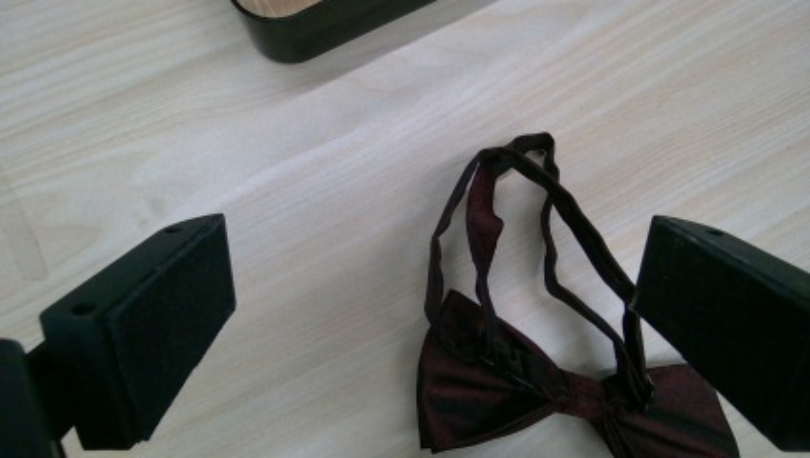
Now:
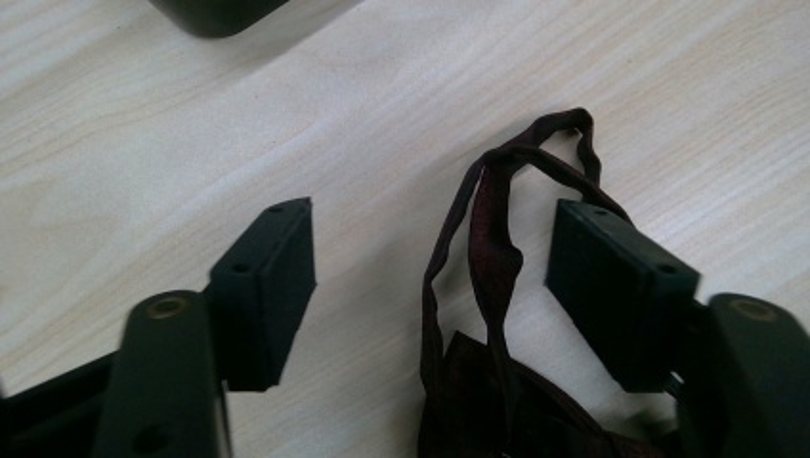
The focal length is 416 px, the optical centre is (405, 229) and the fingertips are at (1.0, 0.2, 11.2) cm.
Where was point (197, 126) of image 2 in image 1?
[267, 123]
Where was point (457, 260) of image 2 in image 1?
[455, 236]
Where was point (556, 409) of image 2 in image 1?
[523, 347]
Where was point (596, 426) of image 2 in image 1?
[553, 364]
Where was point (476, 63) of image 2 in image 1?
[474, 99]
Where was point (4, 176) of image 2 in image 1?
[113, 146]
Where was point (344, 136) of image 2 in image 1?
[376, 140]
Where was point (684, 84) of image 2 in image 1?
[619, 127]
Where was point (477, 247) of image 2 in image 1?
[473, 213]
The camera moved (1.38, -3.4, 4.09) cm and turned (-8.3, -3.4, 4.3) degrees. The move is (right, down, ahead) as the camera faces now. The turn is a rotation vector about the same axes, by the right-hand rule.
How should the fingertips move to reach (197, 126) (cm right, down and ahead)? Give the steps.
Match in image 1: (267, 123)
Lens distortion: small
Without the rotation = (267, 123) rotated by (8.3, 3.4, -4.3) degrees = (278, 69)
Disparity in x = 278 − 197 = 81 px
Pixels from centre = 278 − 405 = -127 px
Depth = (focal length × move right − pixels from centre × move ahead) ÷ disparity = (416 × 1.38 − (-127) × 4.09) ÷ 81 = (574.08 − (-519.43)) ÷ 81 = 1093.51 ÷ 81 = 13.5 cm
Right of the camera = (x − centre x) × depth ÷ focal length = (197 − 405) × 13.5 ÷ 416 = -6.8 cm
Down from the camera = (y − centre y) × depth ÷ focal length = (126 − 229) × 13.5 ÷ 416 = -3.3 cm
Offset = (right, down, depth) − fingertips = (-6.8, -3.3, 13.5) − (1.0, 0.2, 11.2) = (-7.8, -3.5, 2.3) cm
Between the fingers? no
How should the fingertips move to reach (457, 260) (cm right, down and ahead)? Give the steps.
Match in image 1: (455, 236)
Lens distortion: small
Without the rotation = (455, 236) rotated by (8.3, 3.4, -4.3) degrees = (479, 170)
Disparity in y = 170 − 260 = -90 px
Pixels from centre = 170 − 229 = -59 px
Depth = (focal length × move down − pixels from centre × move ahead) ÷ disparity = (416 × (-3.4) − (-59) × 4.09) ÷ (-90) = (-1414.4 − (-241.31)) ÷ (-90) = -1173.09 ÷ (-90) = 13.0 cm
Right of the camera = (x − centre x) × depth ÷ focal length = (457 − 405) × 13.0 ÷ 416 = 1.6 cm
Down from the camera = (y − centre y) × depth ÷ focal length = (260 − 229) × 13.0 ÷ 416 = 1.0 cm
Offset = (right, down, depth) − fingertips = (1.6, 1.0, 13.0) − (1.0, 0.2, 11.2) = (0.6, 0.8, 1.8) cm
Between the fingers? no
